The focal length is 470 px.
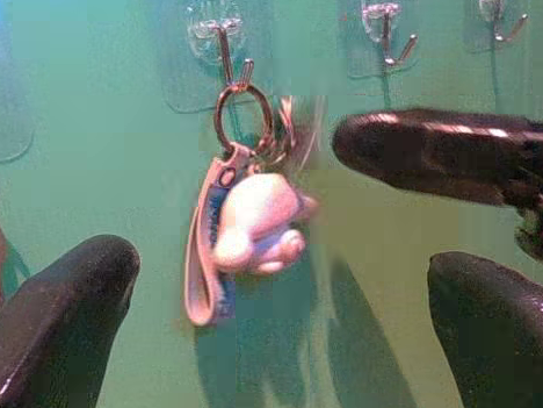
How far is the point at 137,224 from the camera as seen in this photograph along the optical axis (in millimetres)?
164

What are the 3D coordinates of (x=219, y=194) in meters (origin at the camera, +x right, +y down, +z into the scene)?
(-0.019, -0.003, 0.175)

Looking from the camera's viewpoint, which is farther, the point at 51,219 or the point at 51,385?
the point at 51,219

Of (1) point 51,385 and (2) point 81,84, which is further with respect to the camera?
(2) point 81,84

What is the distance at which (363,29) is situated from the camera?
215 mm

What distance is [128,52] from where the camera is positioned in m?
0.16

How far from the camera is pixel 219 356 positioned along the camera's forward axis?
192mm

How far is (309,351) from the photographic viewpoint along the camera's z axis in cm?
22.3

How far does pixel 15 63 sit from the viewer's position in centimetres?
13.7

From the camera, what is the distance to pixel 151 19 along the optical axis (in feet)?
0.52

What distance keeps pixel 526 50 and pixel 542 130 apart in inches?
7.36

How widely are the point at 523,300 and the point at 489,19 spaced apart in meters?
0.23

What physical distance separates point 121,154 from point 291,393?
13.7cm

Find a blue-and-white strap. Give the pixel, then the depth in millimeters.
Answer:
[207, 256], 171 millimeters

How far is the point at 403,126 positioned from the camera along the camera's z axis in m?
0.15

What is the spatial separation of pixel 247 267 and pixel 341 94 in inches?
3.54

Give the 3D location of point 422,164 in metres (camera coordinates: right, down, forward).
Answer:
(0.046, -0.012, 0.148)

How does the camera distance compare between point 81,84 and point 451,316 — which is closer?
point 451,316
